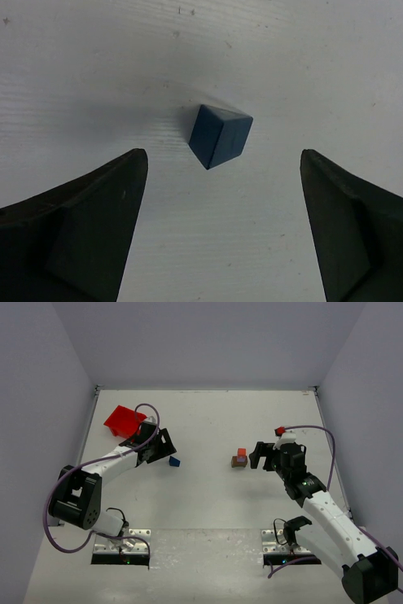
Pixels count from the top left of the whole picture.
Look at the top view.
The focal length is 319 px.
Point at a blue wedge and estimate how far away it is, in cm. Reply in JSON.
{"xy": [220, 135], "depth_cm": 17.5}
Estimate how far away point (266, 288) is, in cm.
28.5
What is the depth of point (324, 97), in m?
0.245
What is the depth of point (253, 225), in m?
0.254
